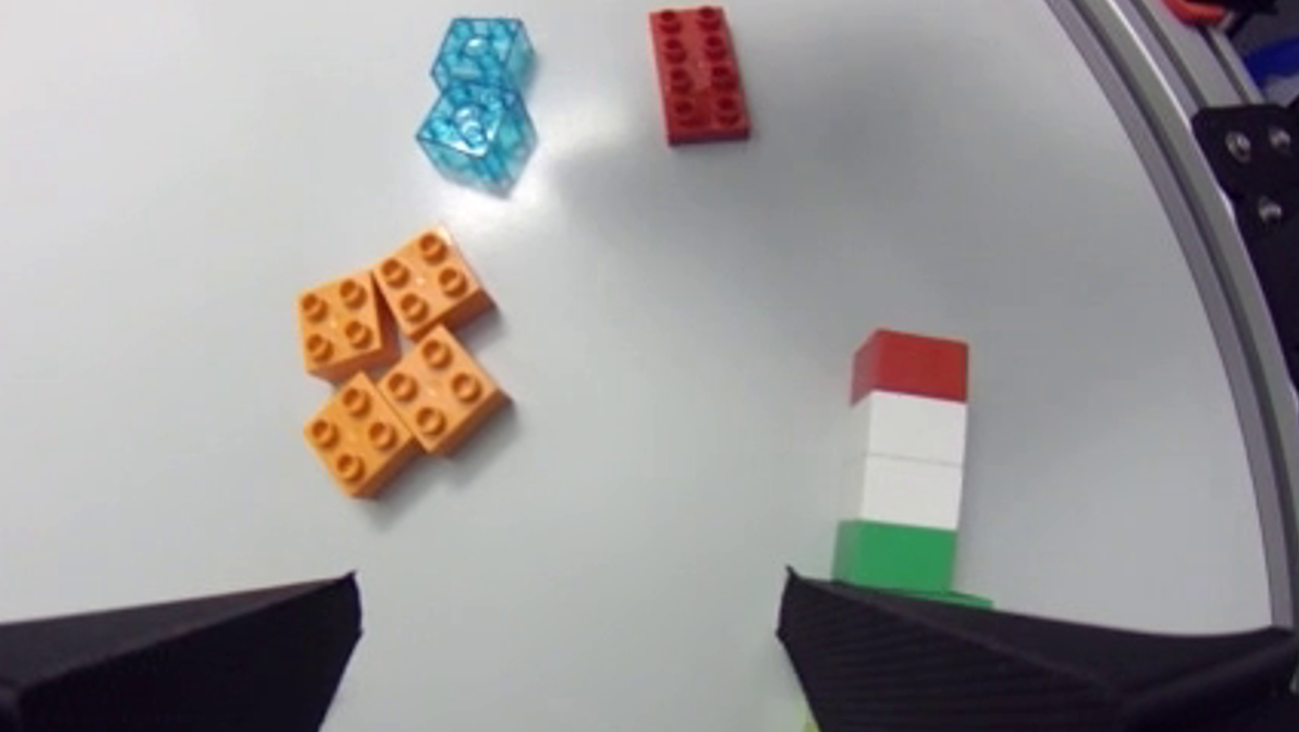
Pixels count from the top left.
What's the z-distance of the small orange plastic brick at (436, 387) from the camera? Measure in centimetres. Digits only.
22.7
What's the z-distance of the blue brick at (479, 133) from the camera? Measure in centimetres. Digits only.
24.2
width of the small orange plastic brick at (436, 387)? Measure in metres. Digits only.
0.035
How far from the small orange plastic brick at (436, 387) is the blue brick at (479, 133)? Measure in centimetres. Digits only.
9.7
